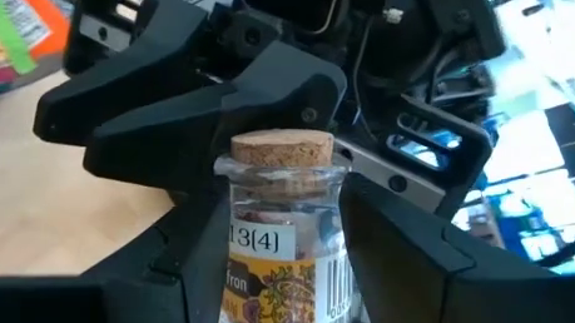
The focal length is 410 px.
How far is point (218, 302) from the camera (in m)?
0.086
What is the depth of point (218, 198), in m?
0.088
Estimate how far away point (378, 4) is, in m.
0.147
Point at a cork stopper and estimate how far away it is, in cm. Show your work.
Position in the image: (283, 148)
Endpoints: (231, 148), (332, 148)
Size in pixels = 332 - 231 = 101 px
Real size ≈ 2.5 cm
Distance = focal length × real size / size in pixels = 410 × 2.5 / 101 = 10.1 cm
